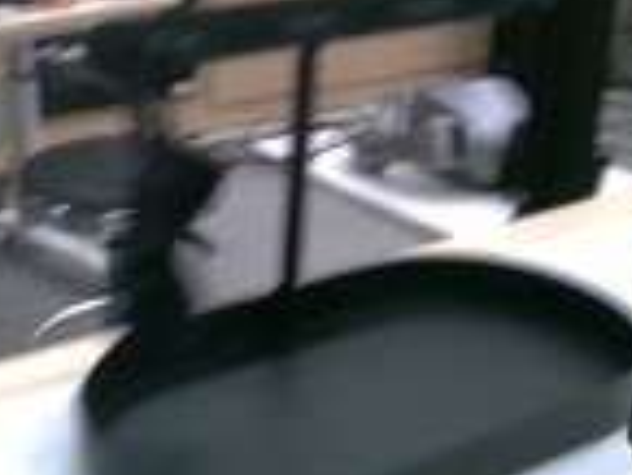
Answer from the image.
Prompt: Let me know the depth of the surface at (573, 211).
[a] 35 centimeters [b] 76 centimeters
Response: b

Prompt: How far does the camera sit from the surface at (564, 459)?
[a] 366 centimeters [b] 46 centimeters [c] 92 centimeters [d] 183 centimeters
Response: b

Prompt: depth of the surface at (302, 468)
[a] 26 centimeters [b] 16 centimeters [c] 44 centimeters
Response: c

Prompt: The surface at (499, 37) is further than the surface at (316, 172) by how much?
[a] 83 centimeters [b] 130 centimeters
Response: a

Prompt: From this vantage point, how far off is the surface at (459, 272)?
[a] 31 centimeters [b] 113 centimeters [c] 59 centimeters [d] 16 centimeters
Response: c

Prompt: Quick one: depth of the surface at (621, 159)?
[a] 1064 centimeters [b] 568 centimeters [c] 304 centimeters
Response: c

